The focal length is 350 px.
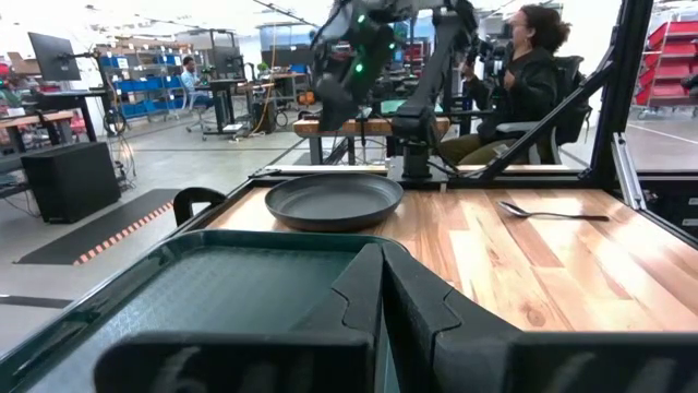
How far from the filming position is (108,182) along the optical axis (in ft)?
11.291

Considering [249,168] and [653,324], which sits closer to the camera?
[653,324]

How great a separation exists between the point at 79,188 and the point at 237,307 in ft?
11.745

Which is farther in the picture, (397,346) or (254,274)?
(254,274)

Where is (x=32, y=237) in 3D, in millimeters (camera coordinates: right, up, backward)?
(-2528, -302, -2764)

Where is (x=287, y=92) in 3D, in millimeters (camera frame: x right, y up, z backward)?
(-1042, 1738, -5735)

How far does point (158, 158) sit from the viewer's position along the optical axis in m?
4.812

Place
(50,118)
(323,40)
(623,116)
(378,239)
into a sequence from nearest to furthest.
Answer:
(378,239) → (323,40) → (623,116) → (50,118)

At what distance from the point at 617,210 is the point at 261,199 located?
0.666 m

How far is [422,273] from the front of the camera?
0.272 ft

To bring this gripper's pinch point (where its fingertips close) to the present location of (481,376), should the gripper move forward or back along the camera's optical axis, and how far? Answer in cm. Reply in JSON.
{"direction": "back", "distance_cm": 6.5}

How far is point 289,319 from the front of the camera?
1.198 feet

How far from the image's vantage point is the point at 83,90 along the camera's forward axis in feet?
12.541

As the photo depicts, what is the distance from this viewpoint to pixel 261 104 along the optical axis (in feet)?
19.069

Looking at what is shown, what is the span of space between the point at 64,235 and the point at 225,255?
10.256 feet

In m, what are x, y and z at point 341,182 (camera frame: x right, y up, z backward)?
(-0.021, 0.036, -0.787)

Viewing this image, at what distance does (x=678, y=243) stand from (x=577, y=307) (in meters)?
0.254

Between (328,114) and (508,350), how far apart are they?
0.599 metres

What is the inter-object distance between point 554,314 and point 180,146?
224.04 inches

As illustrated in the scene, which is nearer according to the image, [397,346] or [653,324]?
[397,346]

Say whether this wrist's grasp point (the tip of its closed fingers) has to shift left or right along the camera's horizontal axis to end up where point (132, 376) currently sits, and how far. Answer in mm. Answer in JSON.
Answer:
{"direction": "left", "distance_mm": 32}

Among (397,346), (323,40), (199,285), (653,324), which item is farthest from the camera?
(323,40)

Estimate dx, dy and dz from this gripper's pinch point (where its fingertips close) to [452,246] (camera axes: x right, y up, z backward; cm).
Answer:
(13.6, -4.9, -40.2)

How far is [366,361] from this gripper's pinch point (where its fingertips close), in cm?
7.5

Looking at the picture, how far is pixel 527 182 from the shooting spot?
727 millimetres

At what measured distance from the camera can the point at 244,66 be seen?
17.979ft

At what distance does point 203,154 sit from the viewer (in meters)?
4.884
